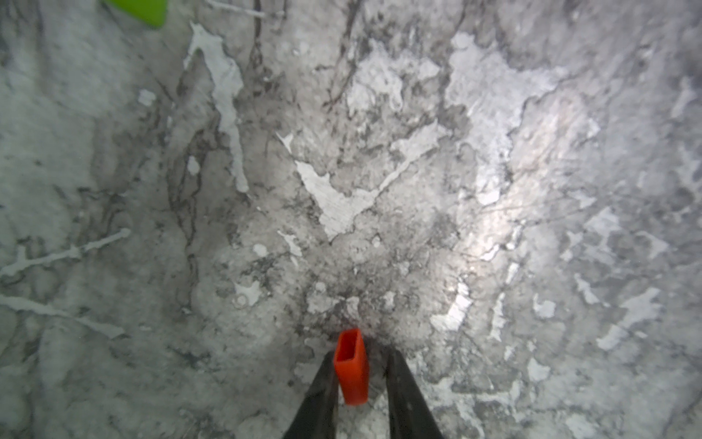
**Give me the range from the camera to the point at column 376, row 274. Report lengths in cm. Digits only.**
9

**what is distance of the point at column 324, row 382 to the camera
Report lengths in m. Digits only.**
0.08

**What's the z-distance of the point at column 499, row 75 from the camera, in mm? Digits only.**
74

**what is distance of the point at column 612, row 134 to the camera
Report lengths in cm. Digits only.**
8

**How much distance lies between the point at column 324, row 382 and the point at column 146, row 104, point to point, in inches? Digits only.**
4

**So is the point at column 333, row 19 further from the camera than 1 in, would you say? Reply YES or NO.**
YES

